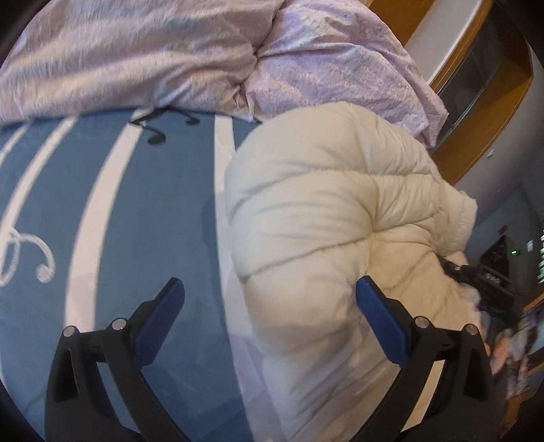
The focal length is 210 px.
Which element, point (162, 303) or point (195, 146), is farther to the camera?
point (195, 146)

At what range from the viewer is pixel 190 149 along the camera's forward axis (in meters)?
0.233

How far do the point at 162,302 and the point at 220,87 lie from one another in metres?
0.303

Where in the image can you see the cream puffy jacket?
(326, 218)

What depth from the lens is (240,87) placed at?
0.991 ft

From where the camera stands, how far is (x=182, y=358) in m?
0.114

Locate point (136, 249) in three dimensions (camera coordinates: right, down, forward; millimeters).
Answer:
(-110, 22, 145)

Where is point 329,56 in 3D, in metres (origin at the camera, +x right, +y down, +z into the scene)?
(0.097, -0.276, 0.256)

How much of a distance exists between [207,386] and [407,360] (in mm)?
128

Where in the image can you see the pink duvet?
(170, 51)

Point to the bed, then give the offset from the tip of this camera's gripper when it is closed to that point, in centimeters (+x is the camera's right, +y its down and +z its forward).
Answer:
[112,211], offset (-14.5, -4.5, 2.1)

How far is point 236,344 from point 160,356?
57mm

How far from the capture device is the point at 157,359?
10.7cm

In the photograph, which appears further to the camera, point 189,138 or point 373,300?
point 189,138

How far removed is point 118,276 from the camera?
127mm

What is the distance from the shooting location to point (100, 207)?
147 millimetres

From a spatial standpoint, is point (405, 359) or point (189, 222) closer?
point (405, 359)

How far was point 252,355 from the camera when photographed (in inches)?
5.29

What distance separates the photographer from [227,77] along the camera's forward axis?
0.265 metres

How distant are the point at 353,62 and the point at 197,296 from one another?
0.397 m
